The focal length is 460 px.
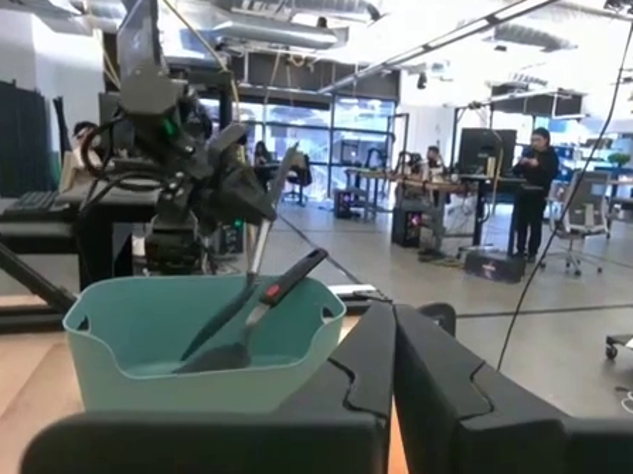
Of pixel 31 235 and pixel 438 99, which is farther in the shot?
pixel 438 99

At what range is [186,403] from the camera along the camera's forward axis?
1.437ft

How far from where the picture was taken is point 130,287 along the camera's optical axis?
0.56m

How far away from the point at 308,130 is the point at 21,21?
3.14m

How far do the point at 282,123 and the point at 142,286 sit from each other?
5388mm

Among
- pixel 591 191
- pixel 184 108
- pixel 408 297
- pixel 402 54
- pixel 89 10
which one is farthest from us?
pixel 402 54

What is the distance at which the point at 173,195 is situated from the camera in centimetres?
56.9

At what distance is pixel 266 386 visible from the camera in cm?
45.6

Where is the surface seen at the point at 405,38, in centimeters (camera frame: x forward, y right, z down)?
(526.6, 104.6, -230.4)

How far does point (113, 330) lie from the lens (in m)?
0.55

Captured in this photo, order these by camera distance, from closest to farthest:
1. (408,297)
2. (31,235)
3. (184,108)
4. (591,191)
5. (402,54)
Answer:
(184,108)
(31,235)
(408,297)
(591,191)
(402,54)

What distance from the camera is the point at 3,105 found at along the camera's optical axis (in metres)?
4.22

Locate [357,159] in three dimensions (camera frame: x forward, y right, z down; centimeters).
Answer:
(584.7, 53.8, -99.4)

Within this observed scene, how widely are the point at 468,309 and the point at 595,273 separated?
79.24 inches

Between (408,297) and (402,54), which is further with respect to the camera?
(402,54)

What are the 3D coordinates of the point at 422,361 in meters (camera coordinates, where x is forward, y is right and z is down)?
(0.074, 0.018, 0.021)

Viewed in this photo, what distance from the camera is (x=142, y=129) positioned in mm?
552

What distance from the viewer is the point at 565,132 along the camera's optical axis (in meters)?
5.37

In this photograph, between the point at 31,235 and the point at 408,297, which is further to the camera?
the point at 408,297

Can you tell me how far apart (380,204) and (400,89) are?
1.46 metres

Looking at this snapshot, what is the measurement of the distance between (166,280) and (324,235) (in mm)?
4557

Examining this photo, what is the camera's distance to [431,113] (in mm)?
5710

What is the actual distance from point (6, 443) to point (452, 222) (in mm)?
5009
